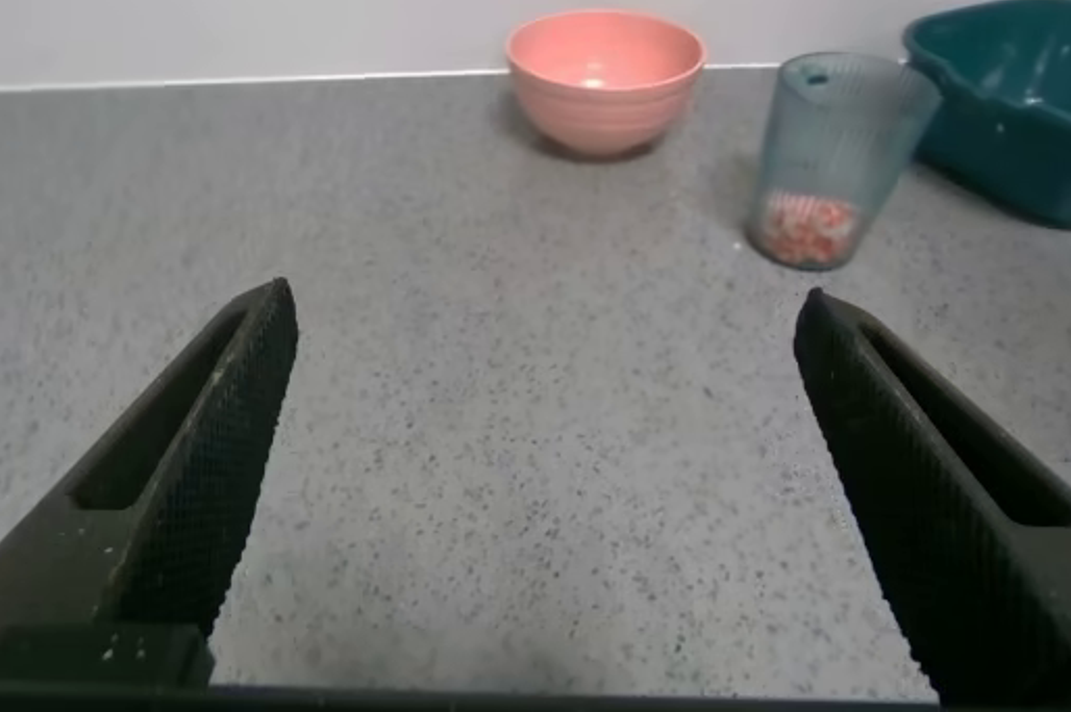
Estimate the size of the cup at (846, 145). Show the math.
Real size ≈ 12.7 cm
Edges: (820, 269), (865, 55)
Apparent size = sqrt((865 - 820)^2 + (269 - 55)^2) = 219 px
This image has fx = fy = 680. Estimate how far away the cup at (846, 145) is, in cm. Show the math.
Distance from the camera = focal length * real size / apparent size = 680 * 12.7 / 219 = 39.4 cm
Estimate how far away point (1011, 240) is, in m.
0.443
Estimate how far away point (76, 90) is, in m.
0.641
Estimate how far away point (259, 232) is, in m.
0.470
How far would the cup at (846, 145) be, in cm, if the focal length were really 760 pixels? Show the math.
Distance from the camera = focal length * real size / apparent size = 760 * 12.7 / 219 = 44.1 cm
